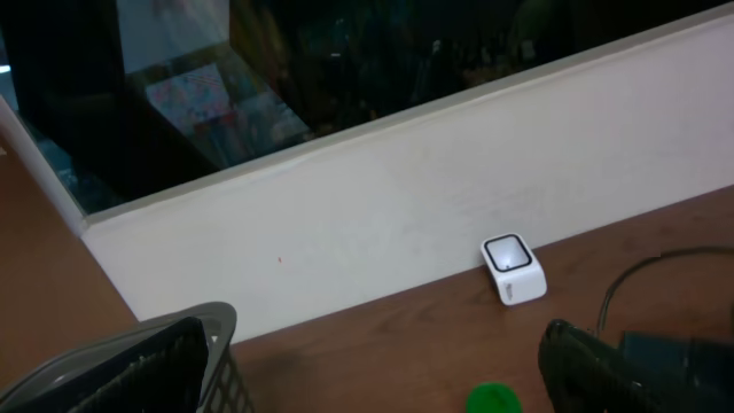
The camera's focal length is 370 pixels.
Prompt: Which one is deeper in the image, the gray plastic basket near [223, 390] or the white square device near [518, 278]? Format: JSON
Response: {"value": "white square device"}

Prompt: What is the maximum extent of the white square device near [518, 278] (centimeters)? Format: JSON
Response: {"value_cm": 13.3}

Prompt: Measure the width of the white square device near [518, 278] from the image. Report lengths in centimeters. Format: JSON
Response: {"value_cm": 8.8}

